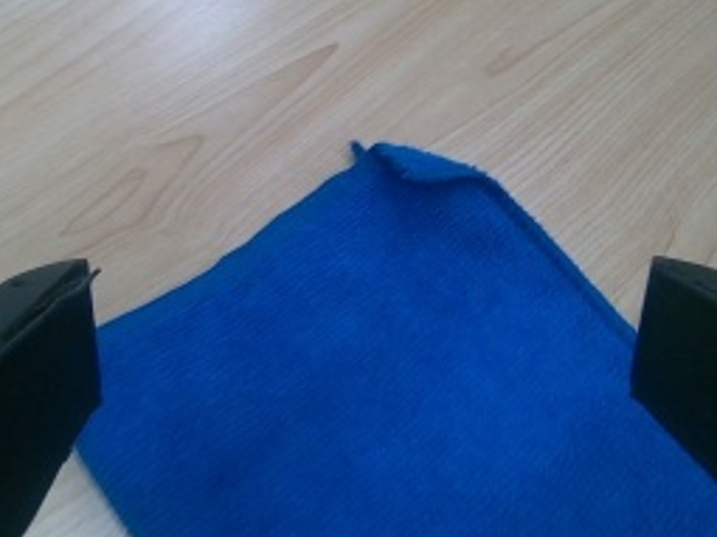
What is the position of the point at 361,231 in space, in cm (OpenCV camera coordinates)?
(0.0, -1.3, 20.8)

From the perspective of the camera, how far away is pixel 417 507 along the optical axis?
169 mm

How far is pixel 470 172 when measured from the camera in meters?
0.22

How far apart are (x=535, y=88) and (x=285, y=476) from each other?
178 mm

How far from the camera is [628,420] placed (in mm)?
188

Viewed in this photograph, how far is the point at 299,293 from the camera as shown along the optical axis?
195mm

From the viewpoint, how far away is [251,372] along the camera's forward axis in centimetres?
18.1

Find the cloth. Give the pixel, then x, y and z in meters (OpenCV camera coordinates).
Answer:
(406, 392), at (0.014, 0.036, 0.184)

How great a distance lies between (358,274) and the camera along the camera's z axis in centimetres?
20.1

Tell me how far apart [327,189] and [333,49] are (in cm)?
7.2

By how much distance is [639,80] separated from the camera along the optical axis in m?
0.26

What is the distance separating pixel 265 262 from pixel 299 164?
43 millimetres

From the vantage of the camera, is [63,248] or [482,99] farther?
[482,99]

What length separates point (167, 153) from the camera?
216 mm

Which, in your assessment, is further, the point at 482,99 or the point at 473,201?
the point at 482,99

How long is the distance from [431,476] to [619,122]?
15.9 centimetres

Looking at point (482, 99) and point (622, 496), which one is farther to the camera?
point (482, 99)

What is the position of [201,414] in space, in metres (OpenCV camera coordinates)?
(-0.046, 0.042, 0.174)
